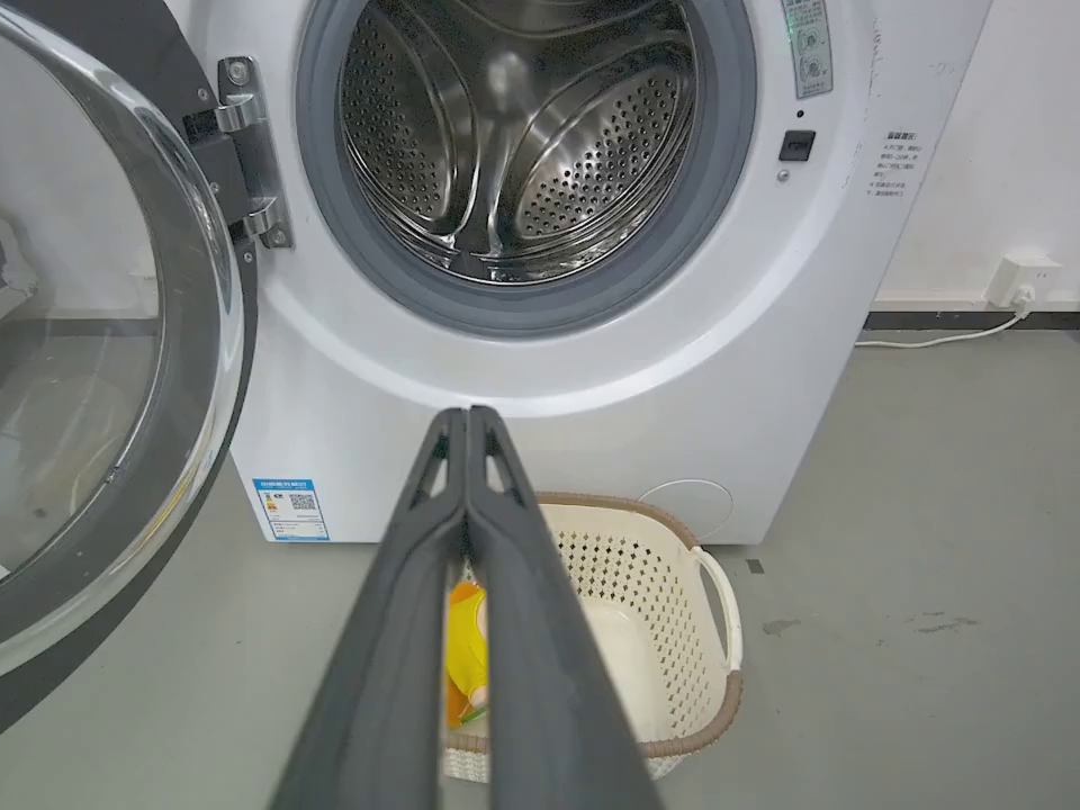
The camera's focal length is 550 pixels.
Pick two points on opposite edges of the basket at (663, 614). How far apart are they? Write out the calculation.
Physical size ≈ 22.7 cm
Edges: (616, 499), (715, 740)
Size in the image = √((715 − 616)² + (740 − 499)²) = 261 px
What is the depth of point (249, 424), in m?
0.556
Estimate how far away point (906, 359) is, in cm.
99.0
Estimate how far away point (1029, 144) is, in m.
0.852
